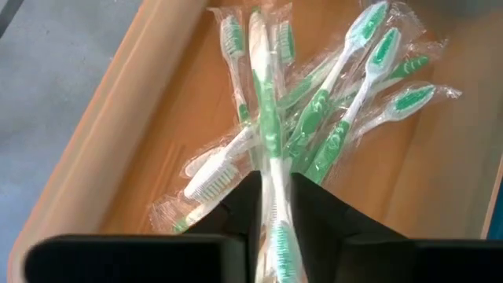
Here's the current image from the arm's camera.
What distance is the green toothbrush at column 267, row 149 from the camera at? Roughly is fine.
6 inches
